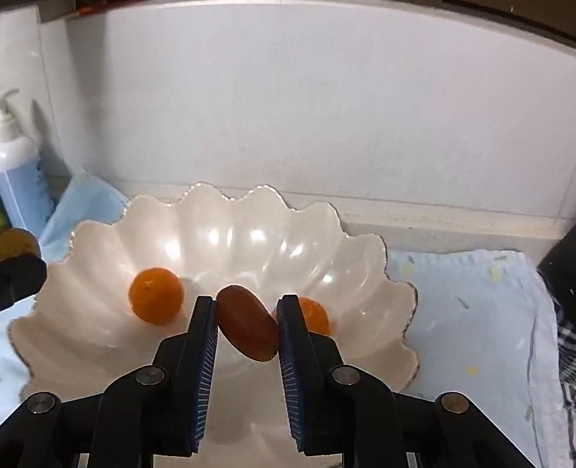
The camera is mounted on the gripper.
What's the camera depth reading for the spot at <386, 21>? Answer in inches. Digits only. Answer: 10.1
Range to the spot at <521, 372>? Answer in inches. Digits only. Answer: 10.0
distance camera the spot at <137, 32>
Answer in inches. Digits only. Answer: 10.7
Estimate the distance that separates the spot at <386, 21> and the spot at <521, 372>. Answer in inches. Digits only. Answer: 12.5
